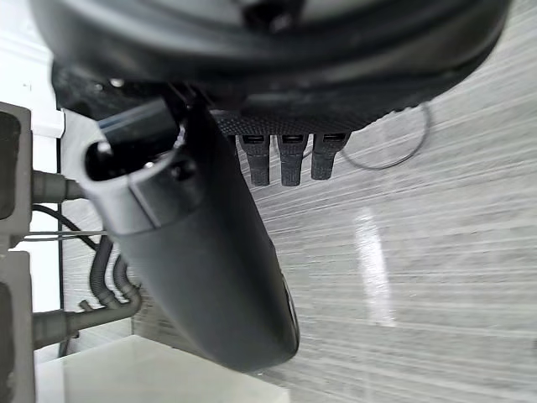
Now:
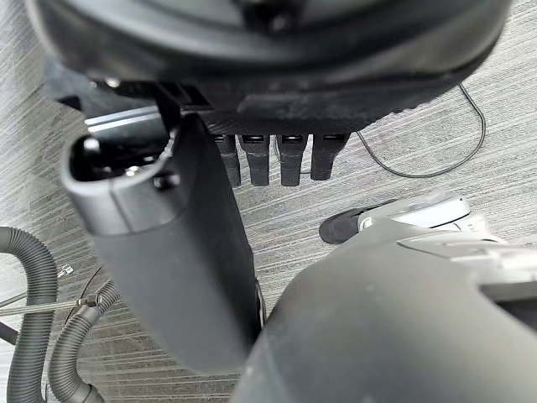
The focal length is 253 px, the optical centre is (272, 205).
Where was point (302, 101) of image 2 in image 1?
on the gripper
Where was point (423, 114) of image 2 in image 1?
hidden
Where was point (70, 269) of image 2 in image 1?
hidden
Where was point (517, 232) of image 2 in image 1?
[450, 222]
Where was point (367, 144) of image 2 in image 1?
hidden
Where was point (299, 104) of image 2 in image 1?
on the gripper
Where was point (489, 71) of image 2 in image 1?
hidden
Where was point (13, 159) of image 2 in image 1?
hidden
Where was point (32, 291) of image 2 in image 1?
hidden
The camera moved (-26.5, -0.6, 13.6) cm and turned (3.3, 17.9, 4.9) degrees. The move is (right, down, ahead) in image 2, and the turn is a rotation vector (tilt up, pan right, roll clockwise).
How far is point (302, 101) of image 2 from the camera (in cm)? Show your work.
In image 1: it moves with the camera, so can't triangulate
Depth by eye ≈ 5.7 cm
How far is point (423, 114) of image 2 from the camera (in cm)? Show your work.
In image 1: hidden, so can't triangulate
Depth by eye ≈ 52.0 cm
